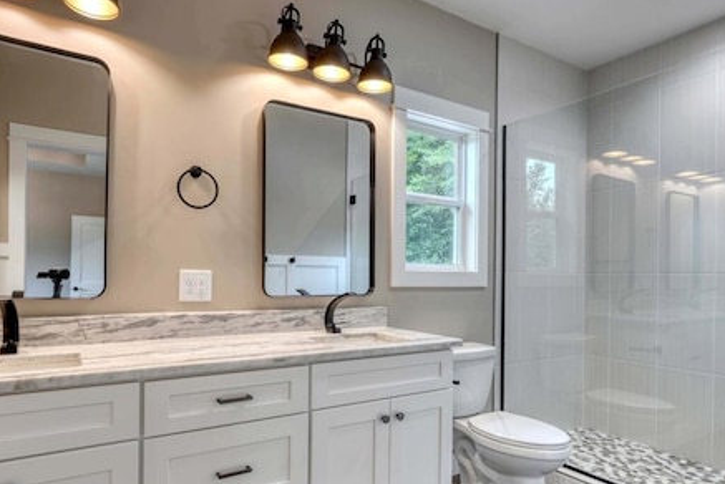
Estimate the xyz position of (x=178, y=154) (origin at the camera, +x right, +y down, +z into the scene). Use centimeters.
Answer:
(-76, -35, 186)

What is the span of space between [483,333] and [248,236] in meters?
1.59

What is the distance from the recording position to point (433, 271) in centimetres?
259

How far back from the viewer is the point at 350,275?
228 centimetres

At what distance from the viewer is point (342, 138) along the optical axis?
2314 mm

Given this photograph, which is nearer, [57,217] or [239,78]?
[57,217]

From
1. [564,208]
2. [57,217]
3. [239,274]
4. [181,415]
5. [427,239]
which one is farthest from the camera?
[564,208]

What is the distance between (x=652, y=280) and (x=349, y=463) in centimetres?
237

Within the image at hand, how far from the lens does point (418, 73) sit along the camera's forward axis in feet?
8.61

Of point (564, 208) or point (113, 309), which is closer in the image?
point (113, 309)

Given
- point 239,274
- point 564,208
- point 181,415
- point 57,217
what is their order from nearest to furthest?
point 181,415, point 57,217, point 239,274, point 564,208

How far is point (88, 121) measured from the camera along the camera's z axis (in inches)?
66.6

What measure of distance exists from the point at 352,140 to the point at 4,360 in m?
1.70

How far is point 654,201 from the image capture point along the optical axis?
9.69ft

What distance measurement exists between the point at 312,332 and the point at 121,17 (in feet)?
4.88

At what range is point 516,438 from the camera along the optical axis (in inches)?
79.1

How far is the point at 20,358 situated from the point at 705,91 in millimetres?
3626

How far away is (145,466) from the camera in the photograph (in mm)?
1216

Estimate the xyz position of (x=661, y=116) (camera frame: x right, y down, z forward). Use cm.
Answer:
(185, -76, 300)

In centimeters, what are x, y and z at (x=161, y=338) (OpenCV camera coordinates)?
(-79, 39, 173)

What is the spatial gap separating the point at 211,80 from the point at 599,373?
3.01 m

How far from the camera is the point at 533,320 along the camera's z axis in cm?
296

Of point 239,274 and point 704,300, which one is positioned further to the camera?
point 704,300
